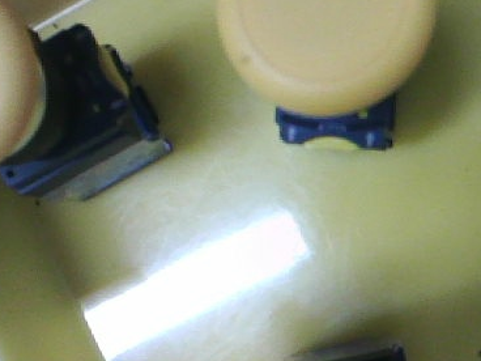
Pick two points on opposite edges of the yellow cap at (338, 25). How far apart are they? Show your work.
Physical span ~ 3.8 cm
Endpoints: (220, 25), (433, 25)
Span in pixels = 433 - 220 = 213 px
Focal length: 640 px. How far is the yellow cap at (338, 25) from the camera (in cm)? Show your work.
Distance from the camera = focal length * physical span / span in pixels = 640 * 3.8 / 213 = 11.4 cm
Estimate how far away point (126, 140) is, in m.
0.16
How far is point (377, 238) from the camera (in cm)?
18.9
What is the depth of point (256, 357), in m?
0.19
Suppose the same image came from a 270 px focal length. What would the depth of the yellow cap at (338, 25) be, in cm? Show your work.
Distance from the camera = focal length * physical span / span in pixels = 270 * 3.8 / 213 = 4.8 cm
